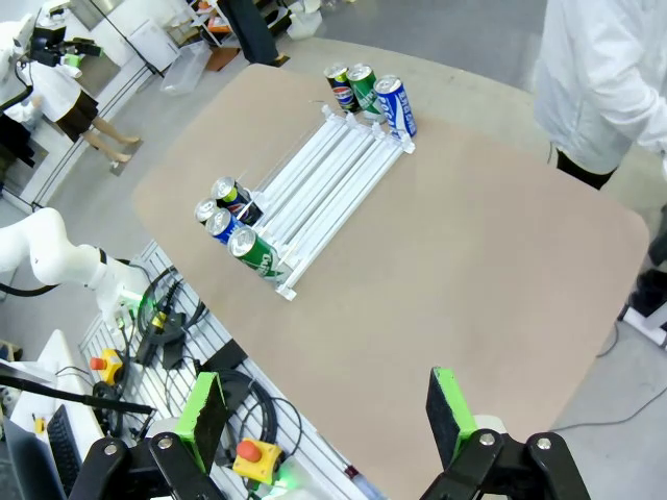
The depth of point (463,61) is 198 centimetres.
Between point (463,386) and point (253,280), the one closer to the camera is point (463,386).
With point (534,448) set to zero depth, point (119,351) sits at 88 centimetres.
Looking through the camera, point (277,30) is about 285 centimetres away.
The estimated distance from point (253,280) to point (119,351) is 58 centimetres.
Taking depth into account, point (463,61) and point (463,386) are 211 centimetres apart.
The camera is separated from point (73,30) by 275 centimetres.
